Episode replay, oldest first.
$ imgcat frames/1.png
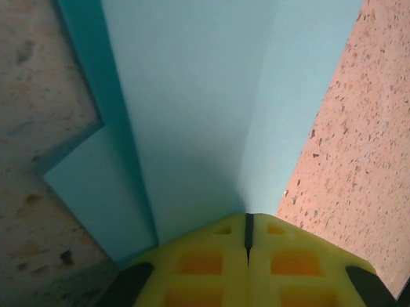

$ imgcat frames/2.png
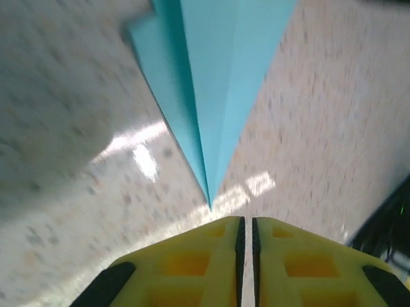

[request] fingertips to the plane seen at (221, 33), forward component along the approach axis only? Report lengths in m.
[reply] approximately 0.060 m
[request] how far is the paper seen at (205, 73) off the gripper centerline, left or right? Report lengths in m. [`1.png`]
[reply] left: 0.010 m
